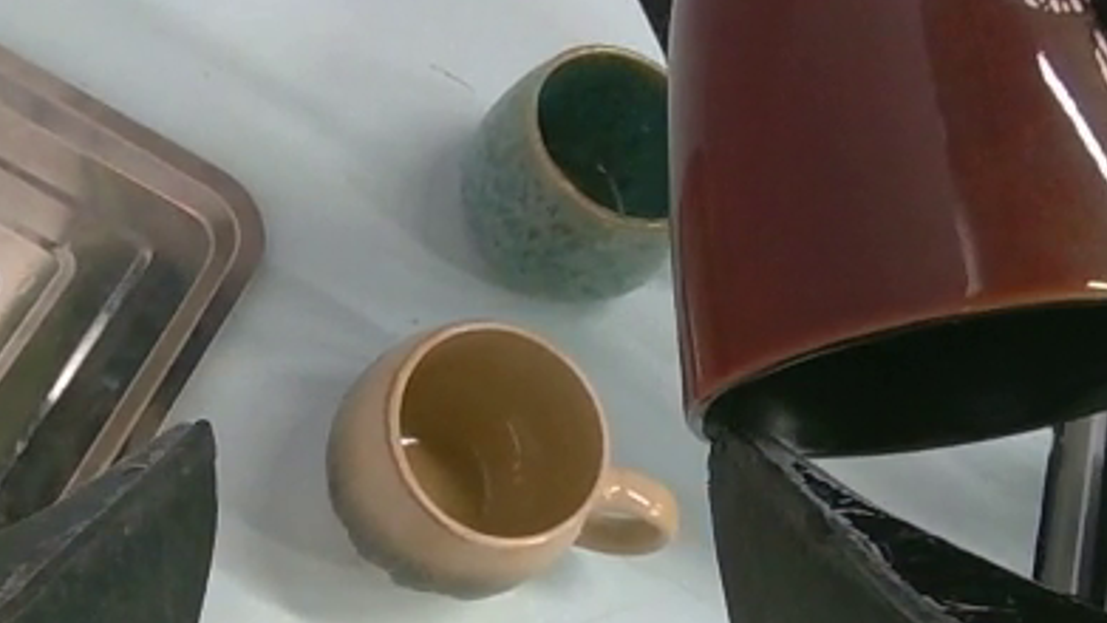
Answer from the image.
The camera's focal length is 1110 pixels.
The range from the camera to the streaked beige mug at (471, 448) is 46.2 centimeters.
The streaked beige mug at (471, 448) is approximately 10.4 centimeters in width.
